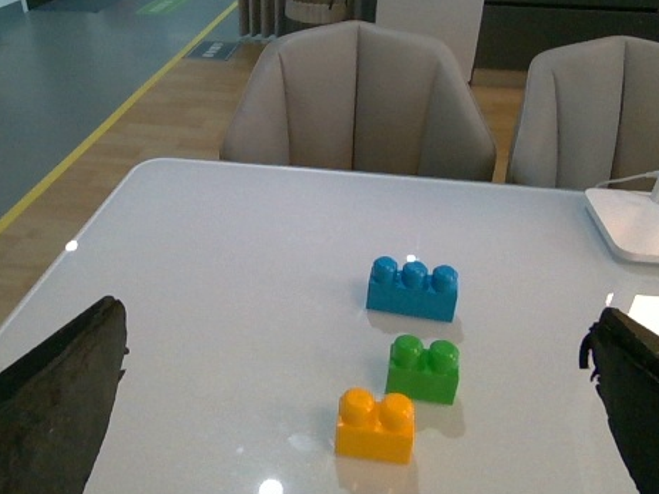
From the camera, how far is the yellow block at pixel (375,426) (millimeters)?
Approximately 451 mm.
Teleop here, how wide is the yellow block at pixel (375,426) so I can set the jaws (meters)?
I'd say 0.061 m.
